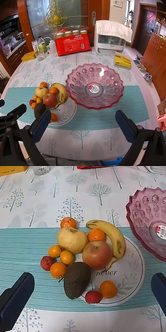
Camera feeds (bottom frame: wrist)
Question: Quick one: depth of the avocado at x=76, y=280 (mm)?
Answer: 267 mm.

Question: Does a 40 mm opening suffice to grasp the apple at x=97, y=254 across its width?
Answer: No.

Question: depth from camera for the pale pear at x=72, y=239
(Unit: mm)
Answer: 309 mm.

